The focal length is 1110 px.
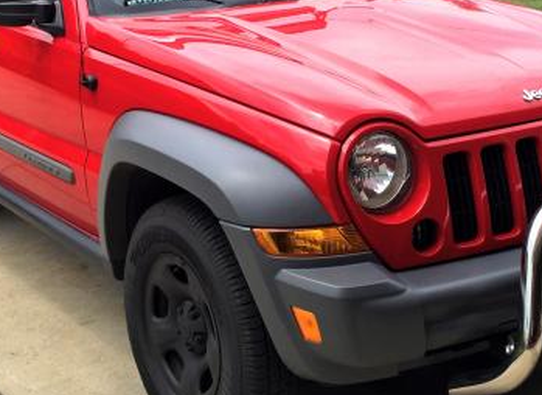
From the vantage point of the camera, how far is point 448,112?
125 inches

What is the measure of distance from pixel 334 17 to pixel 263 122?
0.90 metres

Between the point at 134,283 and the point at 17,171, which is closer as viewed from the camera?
the point at 134,283

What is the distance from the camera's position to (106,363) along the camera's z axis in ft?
14.3

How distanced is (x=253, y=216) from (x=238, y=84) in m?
0.46

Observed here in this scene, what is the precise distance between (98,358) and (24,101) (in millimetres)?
1061

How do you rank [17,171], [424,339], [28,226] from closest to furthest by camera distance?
[424,339], [17,171], [28,226]

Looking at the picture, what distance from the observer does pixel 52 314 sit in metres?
4.80

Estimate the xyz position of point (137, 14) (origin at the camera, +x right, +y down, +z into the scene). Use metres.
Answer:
(-0.49, -0.66, 4.03)

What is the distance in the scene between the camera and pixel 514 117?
3.28 meters

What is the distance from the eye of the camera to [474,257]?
318cm

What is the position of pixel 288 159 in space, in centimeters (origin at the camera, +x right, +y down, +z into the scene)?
(5, -11, 309)

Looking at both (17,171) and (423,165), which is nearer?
(423,165)

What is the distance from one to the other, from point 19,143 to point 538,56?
2.15 m

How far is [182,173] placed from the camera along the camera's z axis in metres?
3.32

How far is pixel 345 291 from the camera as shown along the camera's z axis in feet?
9.70

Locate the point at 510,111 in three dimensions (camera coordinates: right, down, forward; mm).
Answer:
(707, -255, 3272)

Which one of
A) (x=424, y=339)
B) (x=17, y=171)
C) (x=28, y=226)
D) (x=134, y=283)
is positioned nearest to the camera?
(x=424, y=339)

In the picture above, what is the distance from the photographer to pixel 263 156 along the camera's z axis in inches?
124

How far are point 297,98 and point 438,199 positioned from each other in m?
0.49

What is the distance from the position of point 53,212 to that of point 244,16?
121cm

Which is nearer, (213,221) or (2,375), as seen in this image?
(213,221)

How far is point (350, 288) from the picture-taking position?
2960 mm
